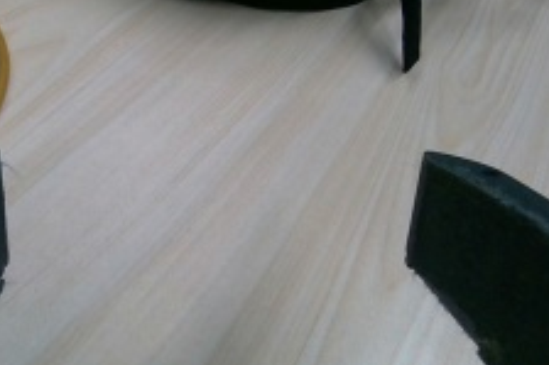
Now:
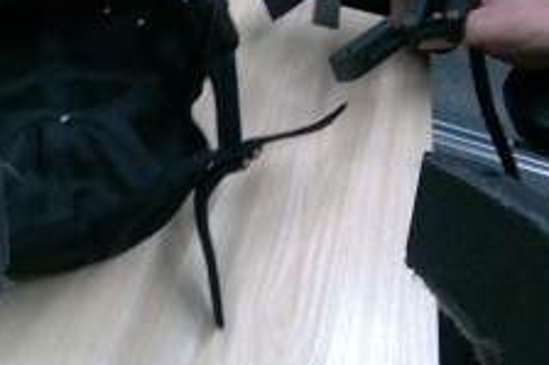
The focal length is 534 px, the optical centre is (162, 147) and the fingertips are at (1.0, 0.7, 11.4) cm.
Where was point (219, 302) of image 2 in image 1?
[412, 50]
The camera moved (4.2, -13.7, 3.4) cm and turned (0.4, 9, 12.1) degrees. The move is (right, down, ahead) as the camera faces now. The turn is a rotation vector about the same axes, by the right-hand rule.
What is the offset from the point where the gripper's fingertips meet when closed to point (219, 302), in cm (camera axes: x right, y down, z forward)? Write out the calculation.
In image 1: (412, 50)
Lens distortion: small
With the camera's turn undone = (412, 50) rotated by (-0.4, -9, -12.1) degrees = (293, 20)
Shift in y = 20 - 302 = -282 px
Pixels from centre = 20 - 147 = -127 px
Depth = (focal length * move down - pixels from centre * move ahead) / shift = (534 * (-13.7) - (-127) * 3.4) / (-282) = (-7315.8 - (-431.8)) / (-282) = -6884 / (-282) = 24.4 cm
Right of the camera = (x - centre x) * depth / focal length = (219 - 162) * 24.4 / 534 = 2.6 cm
Down from the camera = (y - centre y) * depth / focal length = (302 - 147) * 24.4 / 534 = 7.1 cm
From the fingertips = (right, down, depth) - fingertips = (2.6, 7.1, 24.4) - (1.0, 0.7, 11.4) = (1.6, 6.4, 13.0) cm
Between the fingers? no
